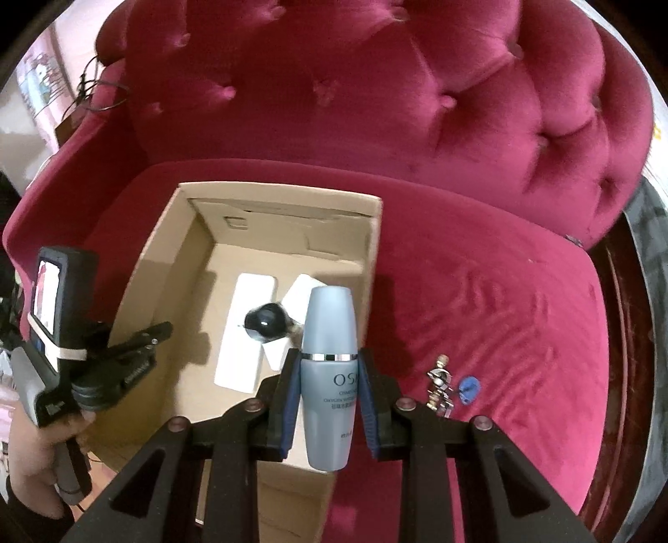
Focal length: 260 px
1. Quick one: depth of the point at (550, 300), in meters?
0.28 meters.
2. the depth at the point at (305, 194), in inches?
9 inches.
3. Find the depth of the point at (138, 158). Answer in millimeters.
432 millimeters.
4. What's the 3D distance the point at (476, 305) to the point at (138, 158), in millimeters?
739 millimeters.
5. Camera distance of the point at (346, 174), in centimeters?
40 centimeters.
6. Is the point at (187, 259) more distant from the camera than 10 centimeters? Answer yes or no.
Yes.
